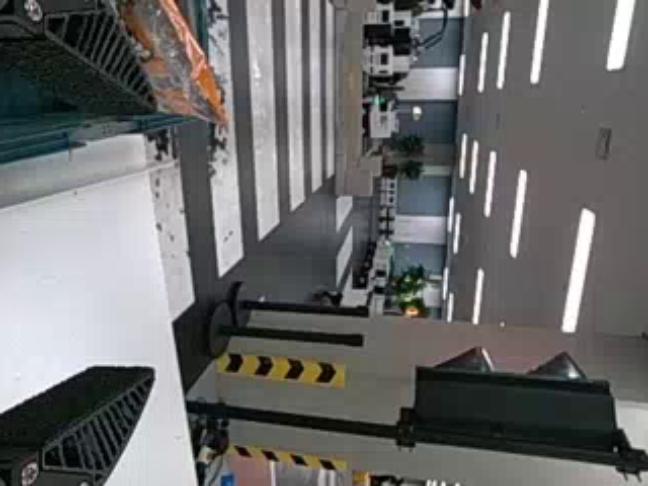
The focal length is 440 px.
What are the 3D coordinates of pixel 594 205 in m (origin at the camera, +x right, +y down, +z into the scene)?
(2.320, -0.322, 3.765)

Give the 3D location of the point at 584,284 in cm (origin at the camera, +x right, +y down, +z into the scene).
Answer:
(230.5, 36.9, 388.9)

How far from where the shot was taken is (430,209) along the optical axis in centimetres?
1501.6

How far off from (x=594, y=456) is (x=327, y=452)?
1591mm

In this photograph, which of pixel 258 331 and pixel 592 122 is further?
pixel 592 122

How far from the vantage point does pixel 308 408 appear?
2.652 metres

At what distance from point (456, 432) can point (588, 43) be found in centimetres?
406.0

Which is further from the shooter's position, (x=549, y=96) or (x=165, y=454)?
(x=549, y=96)

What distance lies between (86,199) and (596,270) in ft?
13.381

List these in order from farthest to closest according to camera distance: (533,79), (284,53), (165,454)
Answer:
(533,79), (284,53), (165,454)

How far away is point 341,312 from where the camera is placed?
287.6cm

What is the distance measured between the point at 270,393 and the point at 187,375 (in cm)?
57.2

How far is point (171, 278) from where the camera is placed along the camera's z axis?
212.5cm

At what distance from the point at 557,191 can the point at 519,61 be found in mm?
2876

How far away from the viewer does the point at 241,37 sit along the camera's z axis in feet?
9.258

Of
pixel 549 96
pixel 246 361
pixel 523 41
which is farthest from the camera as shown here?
pixel 523 41

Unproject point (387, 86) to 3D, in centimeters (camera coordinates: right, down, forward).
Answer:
(141.8, -350.4, 976.8)

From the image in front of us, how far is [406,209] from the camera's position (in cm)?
1518.4

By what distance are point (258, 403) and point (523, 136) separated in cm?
536.5

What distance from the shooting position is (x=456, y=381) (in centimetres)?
171.9

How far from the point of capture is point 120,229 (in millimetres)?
551

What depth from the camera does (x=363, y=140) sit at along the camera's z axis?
9.409 metres
